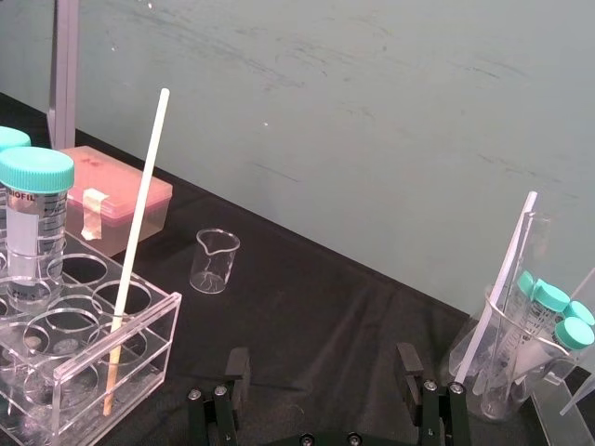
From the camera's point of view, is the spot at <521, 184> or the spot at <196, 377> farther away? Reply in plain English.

The spot at <521, 184>, by depth.

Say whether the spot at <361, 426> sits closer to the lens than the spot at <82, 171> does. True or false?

True

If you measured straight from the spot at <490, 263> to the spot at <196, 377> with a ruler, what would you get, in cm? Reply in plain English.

Just about 62.6 cm.

